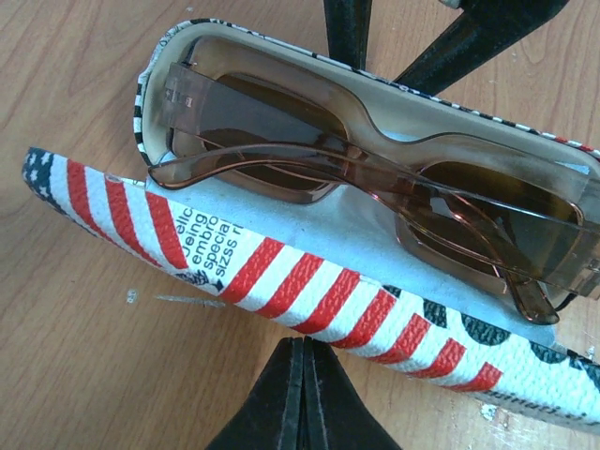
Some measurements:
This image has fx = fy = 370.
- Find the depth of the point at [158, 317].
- 121 millimetres
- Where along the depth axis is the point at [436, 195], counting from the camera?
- 108 millimetres
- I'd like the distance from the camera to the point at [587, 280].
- 101 millimetres
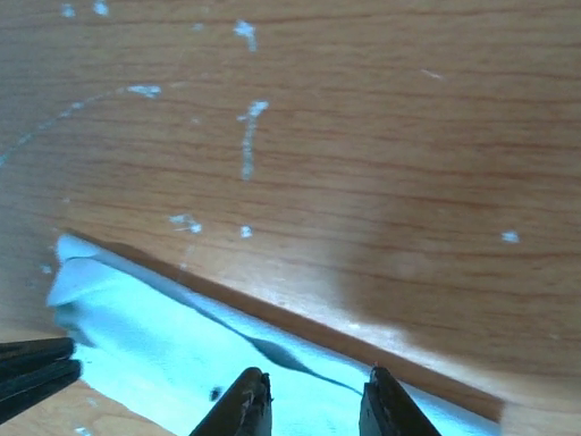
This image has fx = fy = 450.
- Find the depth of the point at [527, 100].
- 84 millimetres
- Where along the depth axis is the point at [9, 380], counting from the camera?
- 129 millimetres
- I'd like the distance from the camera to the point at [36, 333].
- 174 millimetres
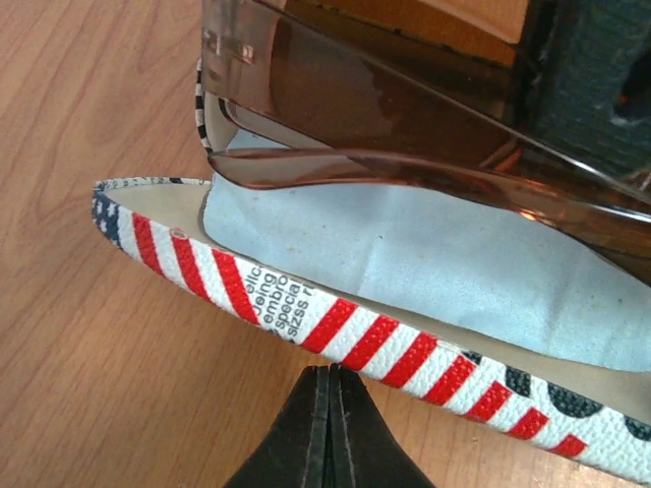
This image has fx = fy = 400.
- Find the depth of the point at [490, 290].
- 113 millimetres
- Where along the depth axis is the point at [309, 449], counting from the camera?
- 63 millimetres
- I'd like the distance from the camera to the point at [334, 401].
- 76 millimetres
